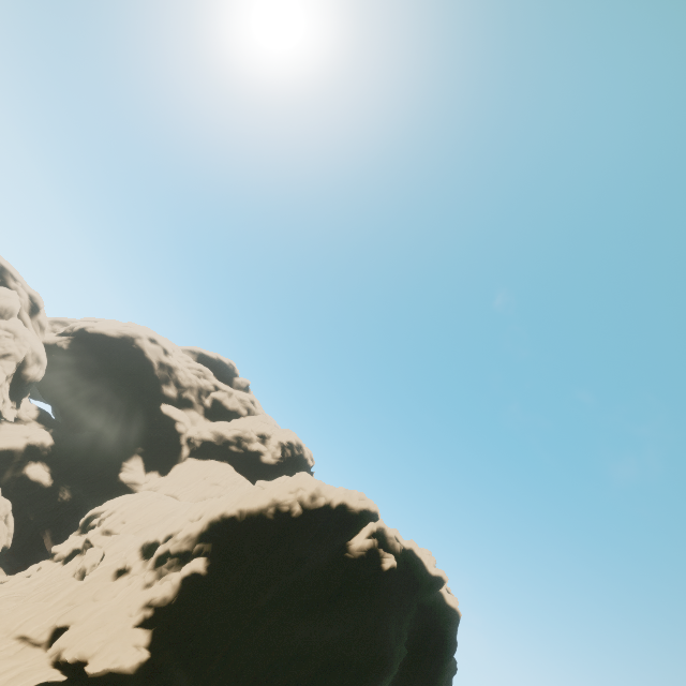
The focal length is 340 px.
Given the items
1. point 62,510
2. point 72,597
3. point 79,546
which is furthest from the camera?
point 62,510

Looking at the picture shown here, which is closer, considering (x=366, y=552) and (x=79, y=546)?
(x=366, y=552)

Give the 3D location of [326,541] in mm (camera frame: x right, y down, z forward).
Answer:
(-1487, 17798, 30703)

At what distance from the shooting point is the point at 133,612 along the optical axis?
25000 mm

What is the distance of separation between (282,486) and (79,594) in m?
17.1

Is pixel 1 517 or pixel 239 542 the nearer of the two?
pixel 239 542

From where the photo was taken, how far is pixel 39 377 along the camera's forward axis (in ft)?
235

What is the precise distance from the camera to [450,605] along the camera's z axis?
124ft

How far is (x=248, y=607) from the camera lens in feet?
88.7

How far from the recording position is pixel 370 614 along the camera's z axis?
91.6 ft

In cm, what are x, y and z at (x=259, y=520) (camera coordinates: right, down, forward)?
(-713, 1522, 2944)

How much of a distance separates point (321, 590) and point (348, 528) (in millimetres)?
5603

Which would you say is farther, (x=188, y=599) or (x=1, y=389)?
(x=1, y=389)

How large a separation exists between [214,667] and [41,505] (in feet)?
250

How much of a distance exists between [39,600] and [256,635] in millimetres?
19420

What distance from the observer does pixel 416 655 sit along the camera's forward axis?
1372 inches

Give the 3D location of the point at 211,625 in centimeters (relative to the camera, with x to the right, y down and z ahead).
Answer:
(-980, 2107, 2559)

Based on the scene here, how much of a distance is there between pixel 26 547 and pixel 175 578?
74.7 metres

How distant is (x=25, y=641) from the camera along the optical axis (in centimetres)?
2295

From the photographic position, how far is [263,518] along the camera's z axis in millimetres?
29547

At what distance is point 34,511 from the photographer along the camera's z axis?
243 feet

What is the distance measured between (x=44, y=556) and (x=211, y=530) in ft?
252

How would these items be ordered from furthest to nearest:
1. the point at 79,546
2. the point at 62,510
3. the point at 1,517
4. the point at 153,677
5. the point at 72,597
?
the point at 62,510, the point at 1,517, the point at 79,546, the point at 72,597, the point at 153,677
